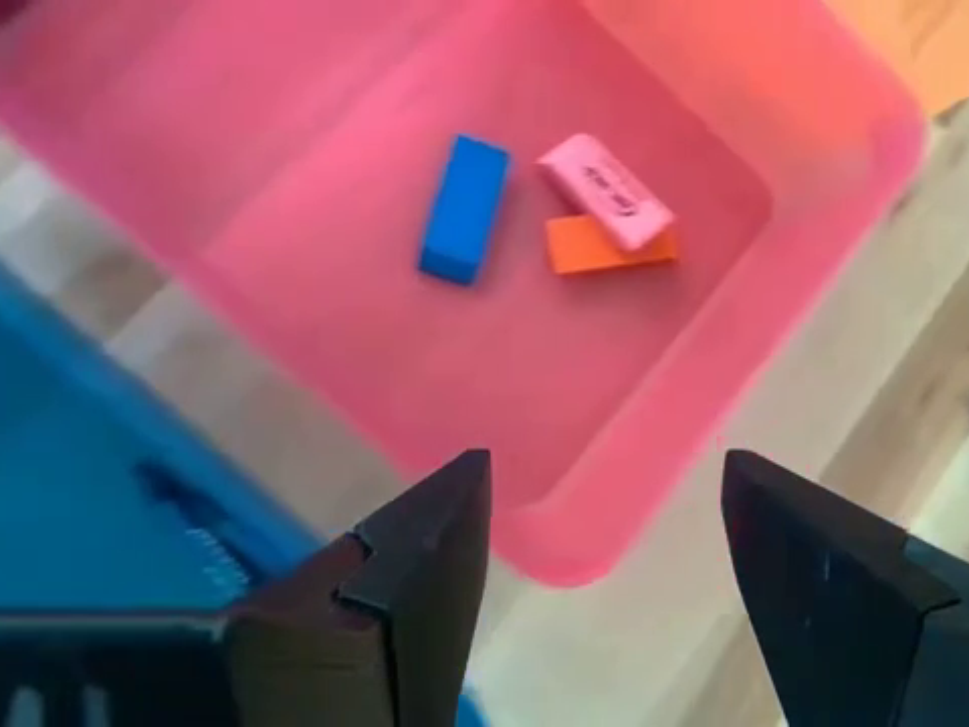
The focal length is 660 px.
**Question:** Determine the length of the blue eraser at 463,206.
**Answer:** about 5.1cm

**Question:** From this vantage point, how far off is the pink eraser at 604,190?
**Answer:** about 23.2cm

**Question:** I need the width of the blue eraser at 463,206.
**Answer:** about 2.3cm

